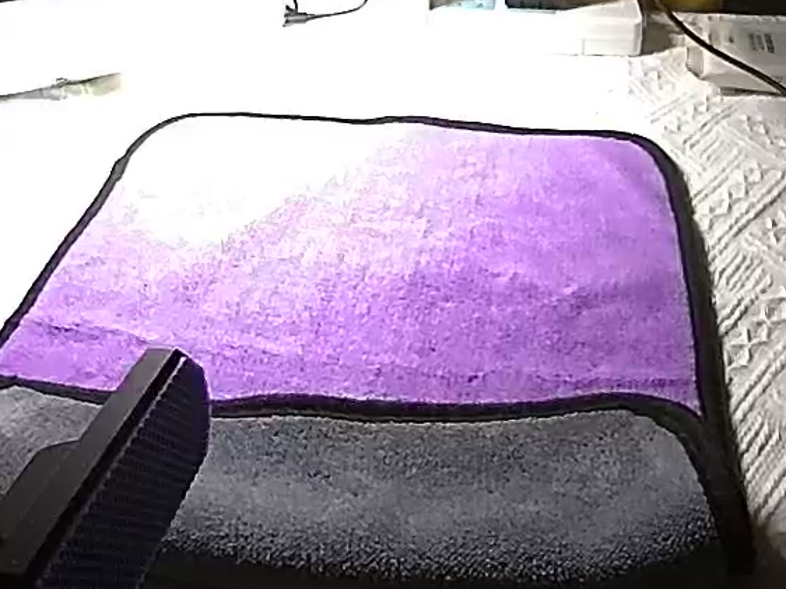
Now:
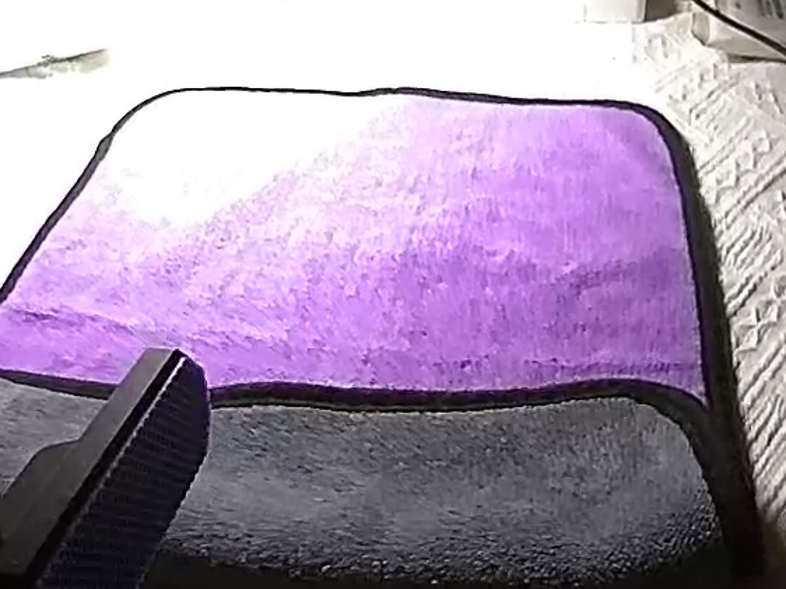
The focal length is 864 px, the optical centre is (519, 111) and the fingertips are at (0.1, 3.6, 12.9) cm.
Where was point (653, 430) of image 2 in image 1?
[651, 439]
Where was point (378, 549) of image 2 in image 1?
[395, 547]
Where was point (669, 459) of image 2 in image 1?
[666, 465]
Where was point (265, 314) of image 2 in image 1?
[280, 329]
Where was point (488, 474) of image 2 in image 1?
[496, 480]
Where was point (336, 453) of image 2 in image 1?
[352, 460]
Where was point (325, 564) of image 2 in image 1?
[345, 562]
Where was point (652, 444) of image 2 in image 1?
[650, 452]
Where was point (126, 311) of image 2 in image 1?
[146, 325]
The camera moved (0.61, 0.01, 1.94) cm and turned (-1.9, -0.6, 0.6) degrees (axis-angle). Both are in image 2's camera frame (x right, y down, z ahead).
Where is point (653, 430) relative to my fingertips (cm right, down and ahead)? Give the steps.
Match in image 1: (651, 439)
Lens distortion: too large to triangulate
Depth by eye ≈ 26.1 cm
Right of the camera ≈ 4.3 cm
Down from the camera ≈ 10.2 cm
Offset = (right, down, depth) - fingertips = (4.3, 10.2, 26.1) - (0.1, 3.6, 12.9) = (4.2, 6.6, 13.2) cm
Would the fingertips close on that exact spot? no
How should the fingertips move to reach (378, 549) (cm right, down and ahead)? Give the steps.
Match in image 1: (395, 547)
Lens distortion: significant, but it mostly cancels in the depth
Corrected for the turn = (395, 547) rotated by (1.9, 0.6, -0.6) degrees = (410, 512)
Shift in y = 512 - 549 = -37 px
Pixels from centre = 512 - 111 = 401 px
Depth = (focal length * move down - pixels from centre * move ahead) / shift = (864 * 0.01 - 401 * 1.94) / (-37) = (8.64 - 777.94) / (-37) = -769.3 / (-37) = 20.8 cm
Right of the camera ≈ -3.8 cm
Down from the camera ≈ 11.7 cm
Offset = (right, down, depth) - fingertips = (-3.8, 11.7, 20.8) - (0.1, 3.6, 12.9) = (-3.9, 8.1, 7.9) cm
Would the fingertips close on that exact spot? no
